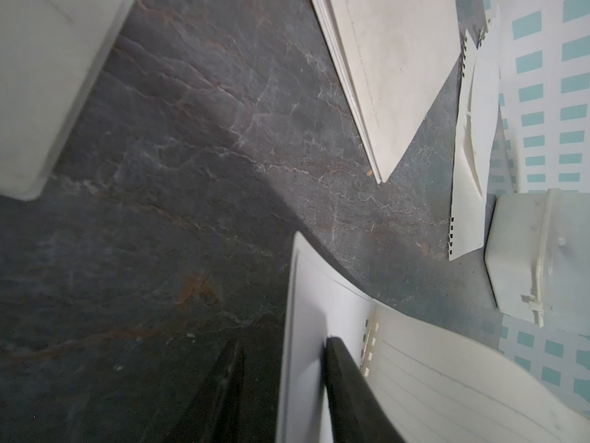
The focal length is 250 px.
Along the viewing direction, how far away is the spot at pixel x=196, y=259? 10.0 centimetres
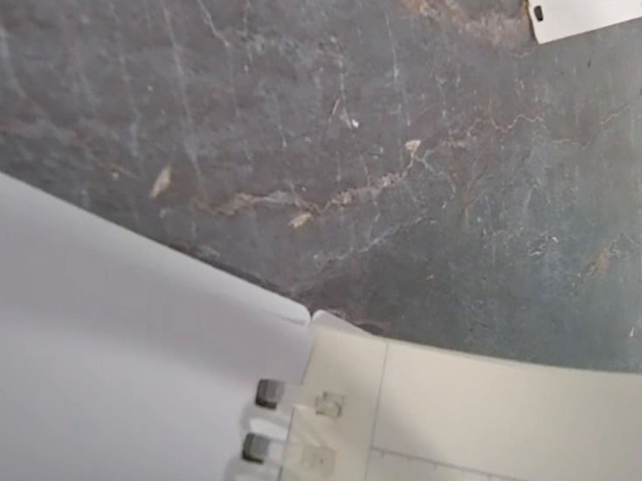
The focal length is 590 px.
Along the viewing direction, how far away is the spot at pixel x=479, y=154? 18.3 centimetres
